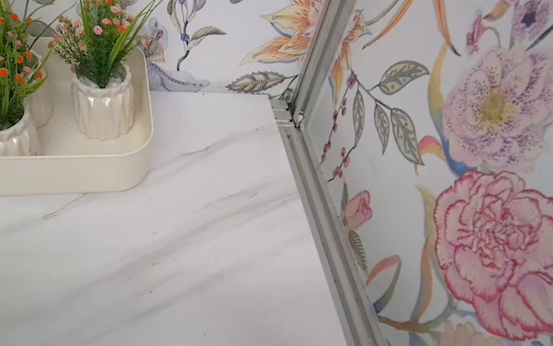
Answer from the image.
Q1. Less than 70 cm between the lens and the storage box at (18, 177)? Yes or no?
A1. Yes

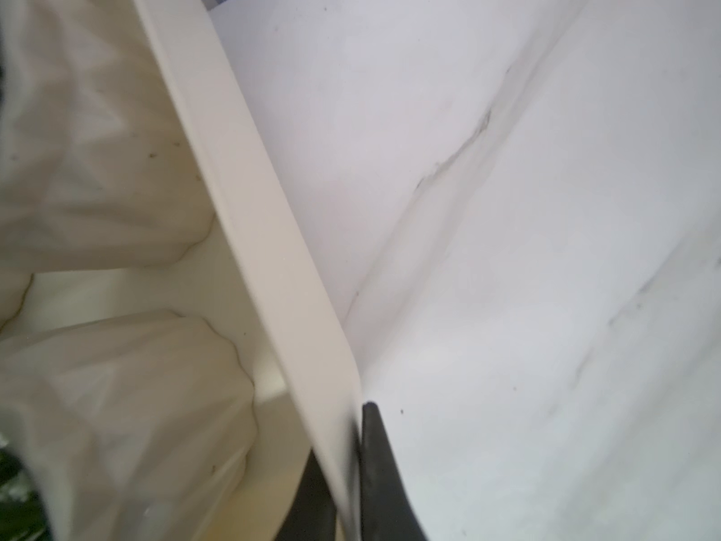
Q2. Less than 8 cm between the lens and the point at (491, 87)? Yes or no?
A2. No

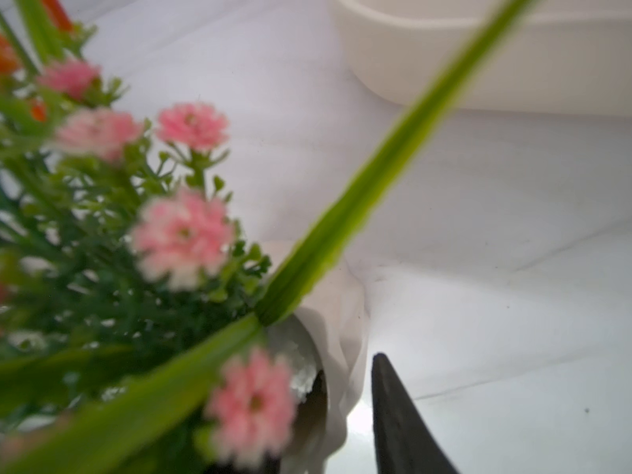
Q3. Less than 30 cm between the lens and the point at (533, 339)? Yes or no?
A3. Yes

